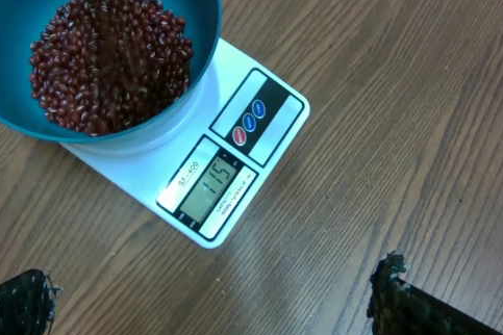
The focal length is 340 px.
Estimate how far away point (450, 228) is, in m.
0.287
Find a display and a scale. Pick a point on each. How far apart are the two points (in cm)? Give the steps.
Display: pixel (219, 174), depth ≈ 27.2 cm
Scale: pixel (191, 164), depth ≈ 26.9 cm
Offset across the image ≈ 2.4 cm
Depth offset = 27.2 - 26.9 = 0.3 cm
Total distance = √(offset across the image² + depth offset²) = √(2.4² + 0.3²) = 2.4 cm
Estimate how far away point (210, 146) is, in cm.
27.3
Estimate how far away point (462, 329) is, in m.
0.064
